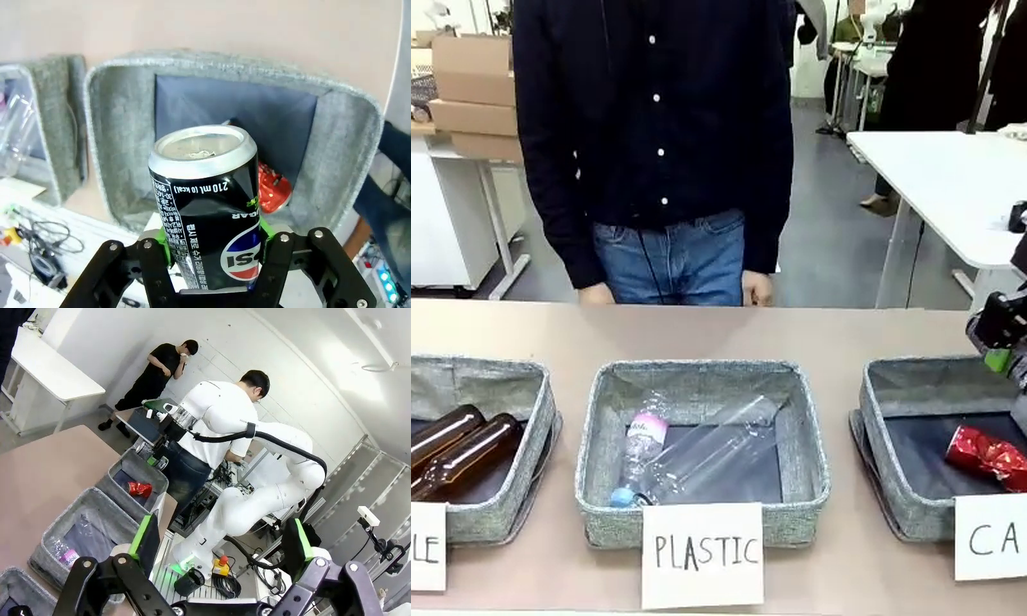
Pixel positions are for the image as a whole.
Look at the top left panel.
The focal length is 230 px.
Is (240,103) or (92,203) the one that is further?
(92,203)

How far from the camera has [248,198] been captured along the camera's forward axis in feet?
0.332

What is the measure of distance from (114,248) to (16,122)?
1.403ft

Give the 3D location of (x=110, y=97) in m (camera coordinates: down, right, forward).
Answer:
(-0.069, -0.107, 0.243)

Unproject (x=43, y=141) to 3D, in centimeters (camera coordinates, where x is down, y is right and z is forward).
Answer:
(-2.1, -20.2, 24.1)

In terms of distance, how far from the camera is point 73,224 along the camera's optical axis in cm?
63.0

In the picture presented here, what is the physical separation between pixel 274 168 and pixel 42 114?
1.013ft

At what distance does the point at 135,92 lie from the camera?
273mm

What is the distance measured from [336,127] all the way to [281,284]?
0.738 feet

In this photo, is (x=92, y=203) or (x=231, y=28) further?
(x=92, y=203)

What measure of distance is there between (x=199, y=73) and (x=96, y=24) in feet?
0.573

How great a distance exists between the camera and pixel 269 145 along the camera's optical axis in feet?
0.987

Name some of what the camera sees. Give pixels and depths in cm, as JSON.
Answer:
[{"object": "black-and-silver metal can", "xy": [206, 205], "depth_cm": 9.9}]

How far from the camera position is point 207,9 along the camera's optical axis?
25.0 centimetres

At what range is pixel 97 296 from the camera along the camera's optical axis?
0.075 m

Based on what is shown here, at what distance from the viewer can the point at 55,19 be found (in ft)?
0.893

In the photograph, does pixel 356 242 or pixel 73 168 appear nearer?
pixel 73 168

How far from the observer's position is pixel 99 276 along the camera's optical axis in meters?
0.083
